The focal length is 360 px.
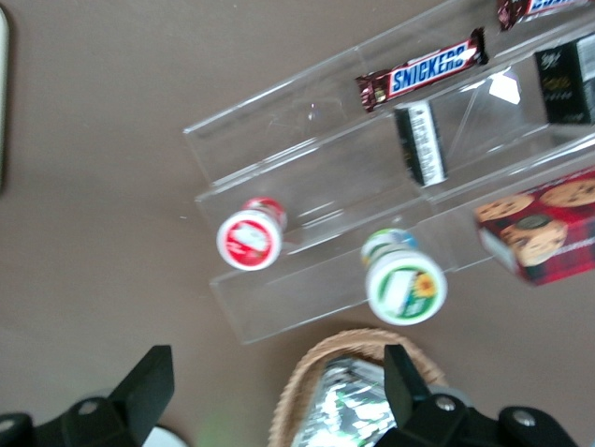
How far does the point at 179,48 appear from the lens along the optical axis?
17.67 inches

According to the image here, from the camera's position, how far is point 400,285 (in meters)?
0.266

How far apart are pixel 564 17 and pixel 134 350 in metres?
0.732

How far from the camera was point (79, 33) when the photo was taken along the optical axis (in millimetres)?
453

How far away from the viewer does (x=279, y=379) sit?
1.873ft

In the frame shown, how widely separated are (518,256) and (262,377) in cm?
44.2

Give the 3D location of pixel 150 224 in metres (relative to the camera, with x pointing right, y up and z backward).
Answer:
(-0.210, -0.001, -0.516)

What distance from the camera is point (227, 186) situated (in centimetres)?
49.1

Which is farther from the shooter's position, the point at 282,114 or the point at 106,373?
the point at 106,373

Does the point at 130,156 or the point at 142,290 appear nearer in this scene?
the point at 130,156

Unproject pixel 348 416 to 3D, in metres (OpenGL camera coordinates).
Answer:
(0.069, -0.261, -0.483)

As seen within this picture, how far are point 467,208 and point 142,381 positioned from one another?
1.000 ft

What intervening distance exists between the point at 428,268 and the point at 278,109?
292 millimetres

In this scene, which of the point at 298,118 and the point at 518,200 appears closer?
the point at 518,200

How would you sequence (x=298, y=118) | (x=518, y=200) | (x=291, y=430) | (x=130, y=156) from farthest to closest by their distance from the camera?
1. (x=291, y=430)
2. (x=130, y=156)
3. (x=298, y=118)
4. (x=518, y=200)

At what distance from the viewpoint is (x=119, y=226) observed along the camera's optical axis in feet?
1.707

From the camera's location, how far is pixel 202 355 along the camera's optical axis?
0.569 m

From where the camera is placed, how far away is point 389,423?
0.477 meters

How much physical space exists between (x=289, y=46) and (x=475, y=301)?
42.7 centimetres

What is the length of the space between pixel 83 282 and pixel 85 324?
7.4cm

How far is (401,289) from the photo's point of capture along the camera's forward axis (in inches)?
10.47

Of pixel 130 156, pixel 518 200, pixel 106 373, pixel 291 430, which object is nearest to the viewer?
pixel 518 200

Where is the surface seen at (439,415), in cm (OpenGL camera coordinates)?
(3.6, -4.8, -9.0)
